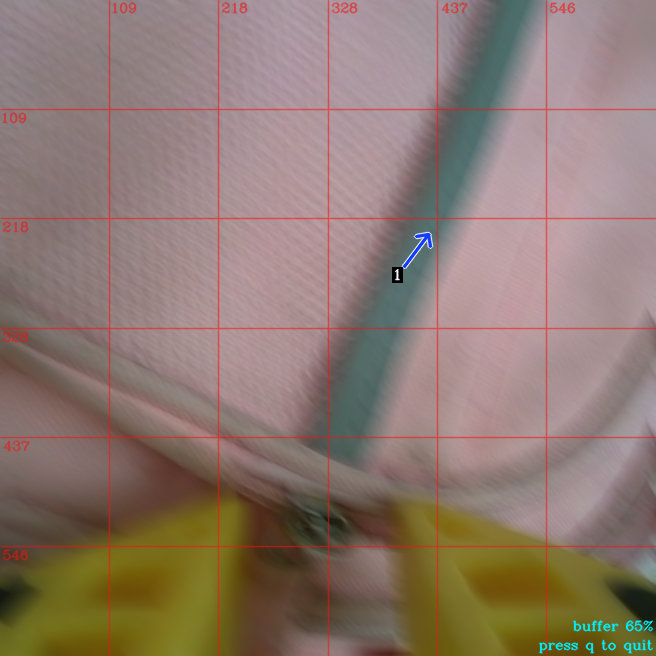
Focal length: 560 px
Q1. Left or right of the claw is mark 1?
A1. Right

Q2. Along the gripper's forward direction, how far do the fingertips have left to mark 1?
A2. 0.023 metres

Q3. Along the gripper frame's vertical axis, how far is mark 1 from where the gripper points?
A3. 0.043 metres up

